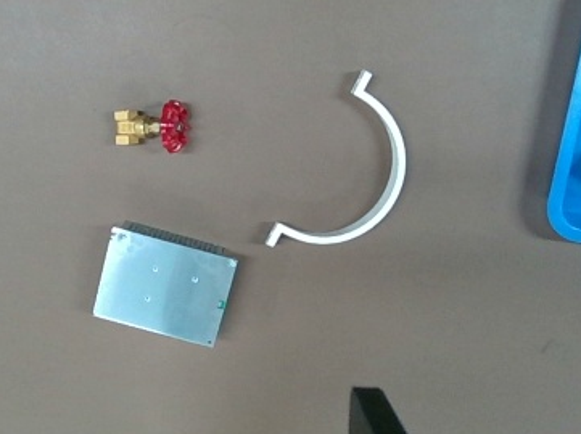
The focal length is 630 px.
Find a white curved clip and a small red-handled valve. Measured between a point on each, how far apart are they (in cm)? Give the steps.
White curved clip: pixel (319, 238), depth ≈ 63.1 cm
Small red-handled valve: pixel (137, 126), depth ≈ 62.2 cm
Offset across the image ≈ 21.5 cm
Depth offset = 63.1 - 62.2 = 0.9 cm
Distance = √(offset across the image² + depth offset²) = √(21.5² + 0.9²) = 21.5 cm
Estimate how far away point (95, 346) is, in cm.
68.7
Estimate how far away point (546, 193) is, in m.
0.632
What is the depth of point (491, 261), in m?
0.646
